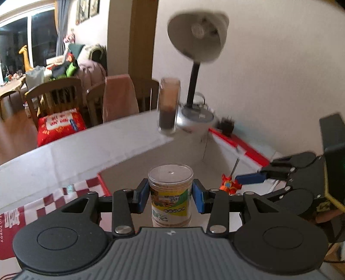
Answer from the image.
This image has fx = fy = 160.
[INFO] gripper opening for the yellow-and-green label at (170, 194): 3 centimeters.
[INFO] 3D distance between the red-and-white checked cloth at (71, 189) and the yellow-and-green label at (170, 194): 30 centimeters.
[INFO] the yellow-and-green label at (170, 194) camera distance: 12 centimeters.
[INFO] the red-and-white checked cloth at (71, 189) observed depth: 31 centimeters.
